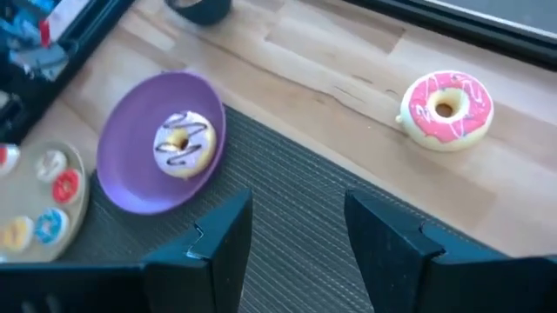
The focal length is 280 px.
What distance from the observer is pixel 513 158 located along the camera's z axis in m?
0.272

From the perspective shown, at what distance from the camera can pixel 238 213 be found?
0.081m

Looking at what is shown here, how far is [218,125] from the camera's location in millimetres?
360

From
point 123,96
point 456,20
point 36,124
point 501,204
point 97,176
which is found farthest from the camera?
point 36,124

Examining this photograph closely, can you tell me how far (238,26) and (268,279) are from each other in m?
0.350

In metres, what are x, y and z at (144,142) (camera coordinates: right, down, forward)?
(-0.187, -0.020, 0.399)

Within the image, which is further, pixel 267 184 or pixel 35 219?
pixel 35 219

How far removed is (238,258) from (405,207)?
0.820ft

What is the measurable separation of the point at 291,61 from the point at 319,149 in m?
0.132

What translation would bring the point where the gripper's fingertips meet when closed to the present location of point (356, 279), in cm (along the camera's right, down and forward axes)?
(6.8, 10.3, 17.0)

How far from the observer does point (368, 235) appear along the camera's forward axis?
0.086 m

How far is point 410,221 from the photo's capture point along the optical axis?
0.077 meters

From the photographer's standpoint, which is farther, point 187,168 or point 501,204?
point 187,168

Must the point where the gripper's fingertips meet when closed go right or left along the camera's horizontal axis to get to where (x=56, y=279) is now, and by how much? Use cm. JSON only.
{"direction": "left", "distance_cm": 3.6}

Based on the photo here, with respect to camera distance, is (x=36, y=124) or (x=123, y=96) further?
(x=36, y=124)

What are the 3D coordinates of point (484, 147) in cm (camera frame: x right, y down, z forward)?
(20.8, -0.9, 28.2)

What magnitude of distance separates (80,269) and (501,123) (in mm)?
358

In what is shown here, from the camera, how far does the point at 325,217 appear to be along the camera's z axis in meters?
0.305

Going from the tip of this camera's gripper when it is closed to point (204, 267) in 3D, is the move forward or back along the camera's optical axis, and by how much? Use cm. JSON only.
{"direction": "back", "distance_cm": 5.5}

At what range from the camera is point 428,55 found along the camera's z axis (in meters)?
0.326

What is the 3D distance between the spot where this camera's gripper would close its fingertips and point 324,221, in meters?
0.205

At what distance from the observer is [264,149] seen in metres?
0.349

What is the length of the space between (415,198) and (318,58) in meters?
0.206

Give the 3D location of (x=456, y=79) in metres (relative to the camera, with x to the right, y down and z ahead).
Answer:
(0.178, -0.076, 0.279)

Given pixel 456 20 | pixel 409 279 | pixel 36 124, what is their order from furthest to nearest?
pixel 36 124 > pixel 456 20 > pixel 409 279

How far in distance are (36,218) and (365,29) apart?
53.2cm

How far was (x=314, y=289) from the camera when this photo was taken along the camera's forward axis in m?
0.287
